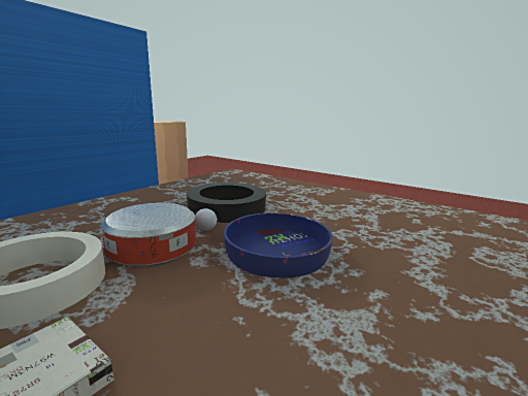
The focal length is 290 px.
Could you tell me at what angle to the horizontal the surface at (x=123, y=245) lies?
Roughly 90°
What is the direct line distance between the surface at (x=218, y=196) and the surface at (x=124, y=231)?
Roughly 8.1 in
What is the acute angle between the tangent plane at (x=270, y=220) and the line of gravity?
Roughly 5°
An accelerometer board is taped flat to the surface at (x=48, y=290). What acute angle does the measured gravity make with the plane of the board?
Roughly 0°
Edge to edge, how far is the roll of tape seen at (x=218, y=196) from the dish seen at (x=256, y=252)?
Roughly 1.3 in
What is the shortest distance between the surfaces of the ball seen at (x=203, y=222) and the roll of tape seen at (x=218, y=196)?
Roughly 0.5 in
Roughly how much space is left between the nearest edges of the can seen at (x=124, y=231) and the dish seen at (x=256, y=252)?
Roughly 1.2 in
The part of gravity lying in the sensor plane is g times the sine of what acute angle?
Roughly 73°
